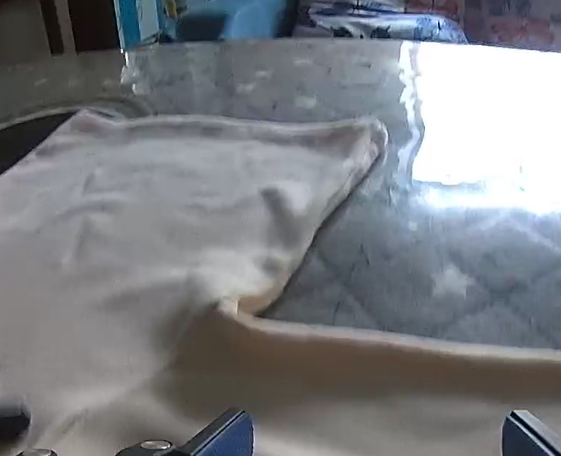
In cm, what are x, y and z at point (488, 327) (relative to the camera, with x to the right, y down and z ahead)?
(8.6, 4.1, 21.2)

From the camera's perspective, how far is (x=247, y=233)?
279 millimetres

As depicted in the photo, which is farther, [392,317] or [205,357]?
[392,317]

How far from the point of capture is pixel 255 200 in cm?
30.7

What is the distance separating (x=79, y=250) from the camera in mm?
288

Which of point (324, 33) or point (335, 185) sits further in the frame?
point (324, 33)

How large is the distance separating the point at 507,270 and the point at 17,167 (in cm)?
36.9

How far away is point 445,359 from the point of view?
7.43 inches

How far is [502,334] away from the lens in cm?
20.8

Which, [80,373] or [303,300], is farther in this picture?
[303,300]

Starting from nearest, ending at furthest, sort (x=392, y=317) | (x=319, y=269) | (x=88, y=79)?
(x=392, y=317)
(x=319, y=269)
(x=88, y=79)

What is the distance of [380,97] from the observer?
0.441 m

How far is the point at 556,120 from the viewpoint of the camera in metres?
0.385

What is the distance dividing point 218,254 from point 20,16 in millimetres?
2609

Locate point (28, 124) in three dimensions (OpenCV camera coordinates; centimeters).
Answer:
(-26.3, -11.1, 51.5)

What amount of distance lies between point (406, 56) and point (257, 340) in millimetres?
429

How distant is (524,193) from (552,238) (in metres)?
0.045

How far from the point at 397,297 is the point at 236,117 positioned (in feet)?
0.812

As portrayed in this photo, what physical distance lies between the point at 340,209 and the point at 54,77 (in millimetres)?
520

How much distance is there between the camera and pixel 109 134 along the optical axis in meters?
0.432

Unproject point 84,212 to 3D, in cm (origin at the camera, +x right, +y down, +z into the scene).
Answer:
(-12.3, -1.2, 32.4)

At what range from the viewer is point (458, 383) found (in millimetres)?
184

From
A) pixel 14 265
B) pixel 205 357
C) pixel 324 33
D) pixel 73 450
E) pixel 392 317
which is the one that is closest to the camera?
pixel 73 450
